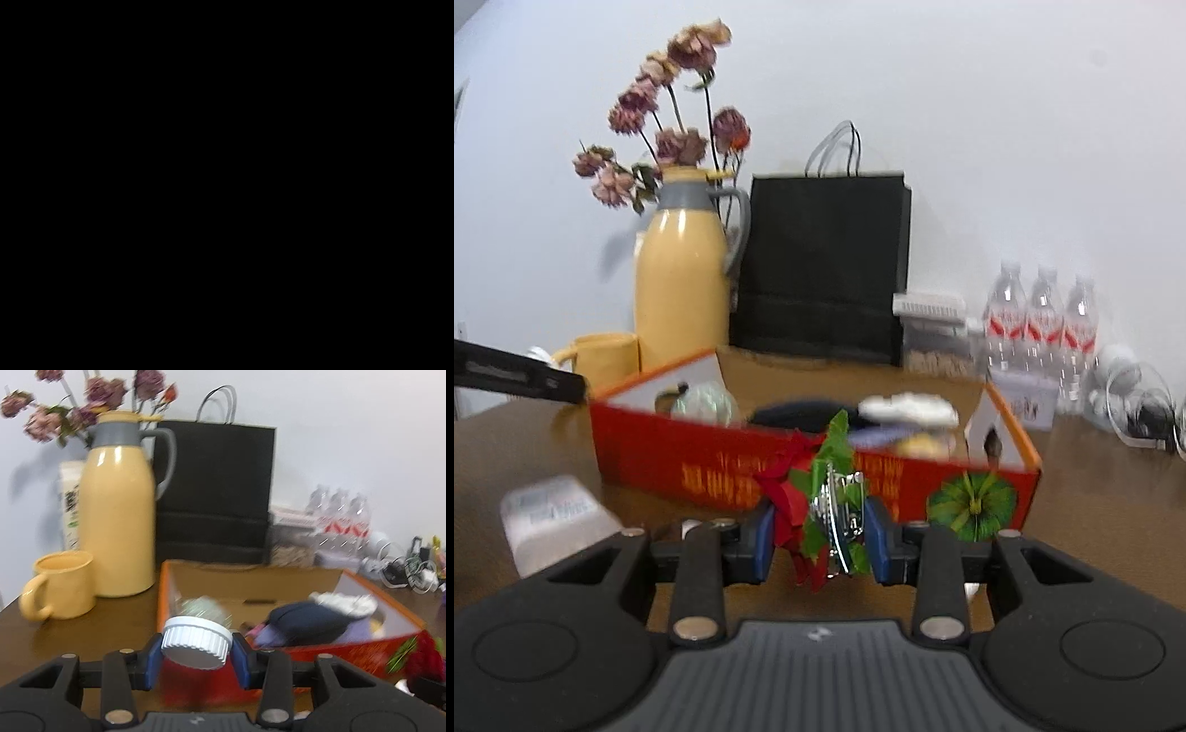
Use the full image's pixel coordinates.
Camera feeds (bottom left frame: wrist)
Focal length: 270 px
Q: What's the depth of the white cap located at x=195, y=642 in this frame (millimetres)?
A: 117 millimetres
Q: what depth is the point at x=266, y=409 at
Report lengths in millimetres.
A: 606 millimetres
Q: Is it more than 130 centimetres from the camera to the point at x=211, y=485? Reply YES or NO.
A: NO
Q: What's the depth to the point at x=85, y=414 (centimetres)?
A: 39.0 centimetres
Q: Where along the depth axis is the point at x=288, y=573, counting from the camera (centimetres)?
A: 44.8 centimetres
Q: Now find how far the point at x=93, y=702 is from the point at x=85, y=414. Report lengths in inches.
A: 18.0 inches
